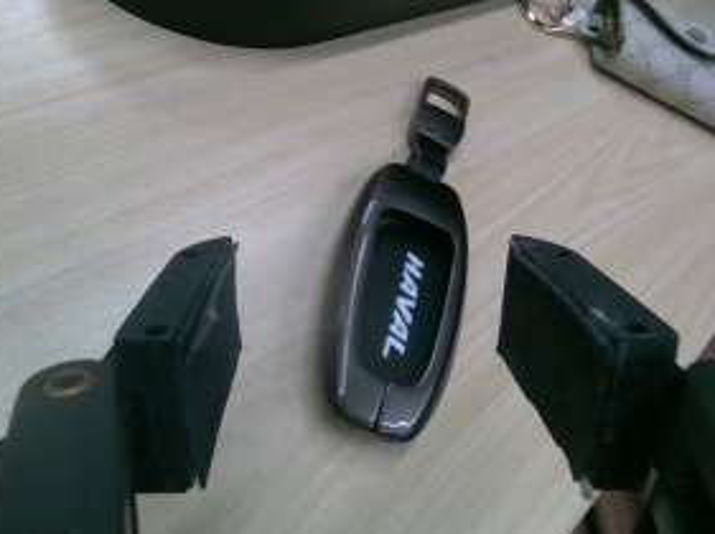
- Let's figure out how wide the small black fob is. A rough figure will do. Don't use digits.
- four centimetres
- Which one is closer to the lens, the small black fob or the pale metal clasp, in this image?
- the small black fob
